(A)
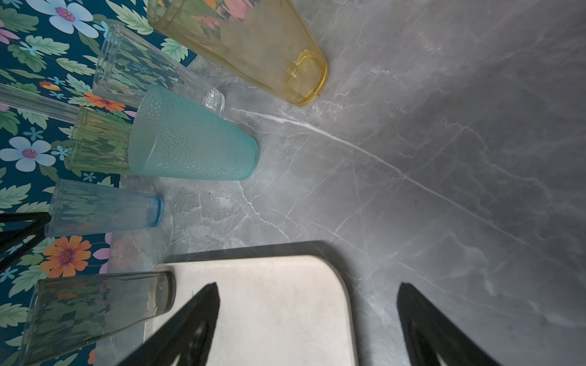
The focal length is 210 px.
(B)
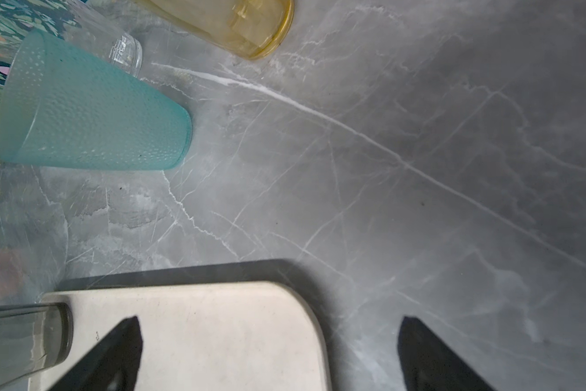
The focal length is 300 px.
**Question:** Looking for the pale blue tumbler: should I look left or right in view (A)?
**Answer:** left

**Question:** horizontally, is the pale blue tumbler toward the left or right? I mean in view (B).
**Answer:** left

